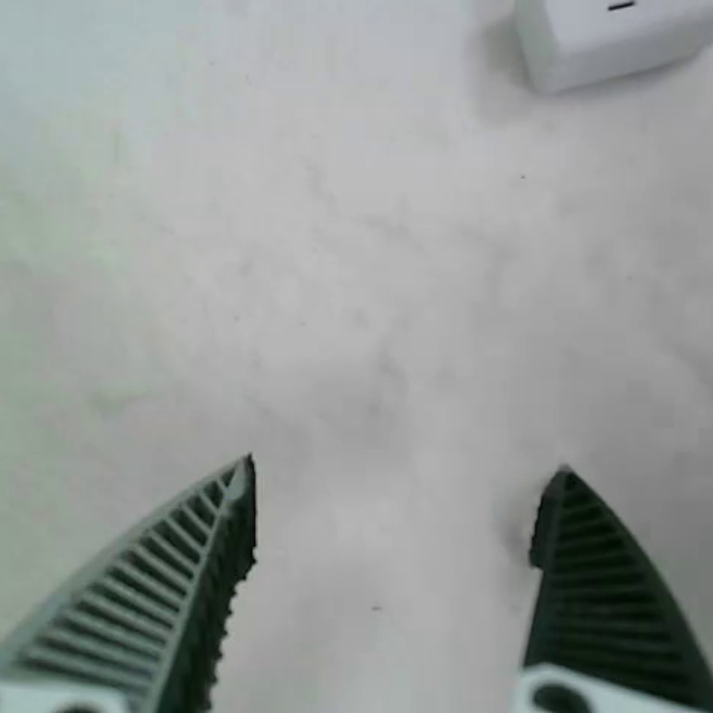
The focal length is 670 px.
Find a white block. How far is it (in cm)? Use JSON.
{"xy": [623, 33], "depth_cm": 16.6}
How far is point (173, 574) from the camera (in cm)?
9.4
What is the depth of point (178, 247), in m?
0.194
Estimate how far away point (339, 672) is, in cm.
16.8
